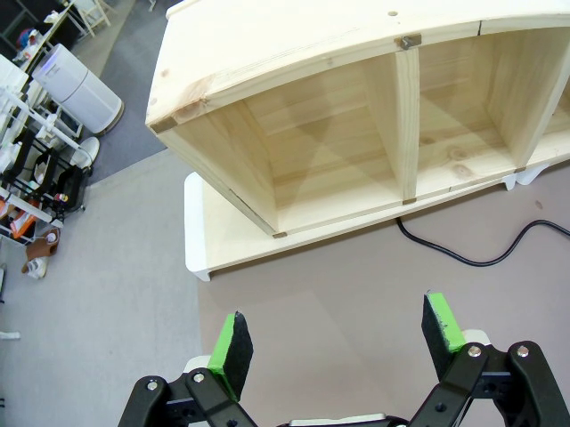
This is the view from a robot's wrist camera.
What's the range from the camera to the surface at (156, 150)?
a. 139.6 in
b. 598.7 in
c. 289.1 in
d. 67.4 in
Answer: d
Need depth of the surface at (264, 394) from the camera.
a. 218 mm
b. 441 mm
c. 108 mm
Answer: b
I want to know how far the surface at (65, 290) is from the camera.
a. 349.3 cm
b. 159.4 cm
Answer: b
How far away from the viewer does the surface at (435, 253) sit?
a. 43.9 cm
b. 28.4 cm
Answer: a
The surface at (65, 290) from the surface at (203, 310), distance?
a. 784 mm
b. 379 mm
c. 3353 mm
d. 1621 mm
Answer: d
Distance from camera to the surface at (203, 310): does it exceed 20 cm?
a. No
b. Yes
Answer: b
